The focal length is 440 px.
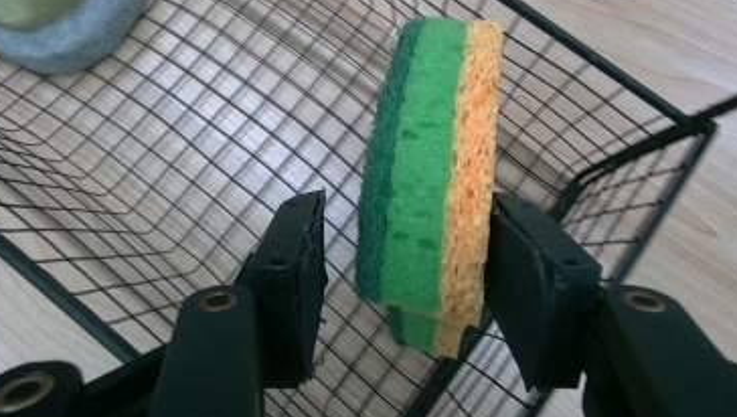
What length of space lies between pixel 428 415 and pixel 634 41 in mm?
197

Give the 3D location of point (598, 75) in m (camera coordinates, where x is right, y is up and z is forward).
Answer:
(0.108, 0.063, 0.205)

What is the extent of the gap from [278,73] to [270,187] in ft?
0.18

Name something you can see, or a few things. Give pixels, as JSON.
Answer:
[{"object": "sponge", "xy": [426, 158]}]

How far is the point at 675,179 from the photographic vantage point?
0.12 m

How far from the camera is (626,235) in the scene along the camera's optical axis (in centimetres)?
19.2

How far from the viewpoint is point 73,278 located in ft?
0.62

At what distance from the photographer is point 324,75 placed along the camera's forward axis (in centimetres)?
20.4

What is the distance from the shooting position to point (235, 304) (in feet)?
0.23

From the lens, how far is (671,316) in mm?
64

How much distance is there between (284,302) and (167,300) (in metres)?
0.14

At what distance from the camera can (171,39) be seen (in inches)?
8.18

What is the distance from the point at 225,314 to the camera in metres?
0.07

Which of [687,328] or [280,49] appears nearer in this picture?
[687,328]

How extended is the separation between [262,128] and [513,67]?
0.394 feet

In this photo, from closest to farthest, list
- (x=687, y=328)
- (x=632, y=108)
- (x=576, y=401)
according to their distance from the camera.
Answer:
(x=687, y=328), (x=576, y=401), (x=632, y=108)

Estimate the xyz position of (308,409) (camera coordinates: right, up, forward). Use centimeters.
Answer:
(-2.4, -8.1, 17.9)

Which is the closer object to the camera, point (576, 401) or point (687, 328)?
point (687, 328)
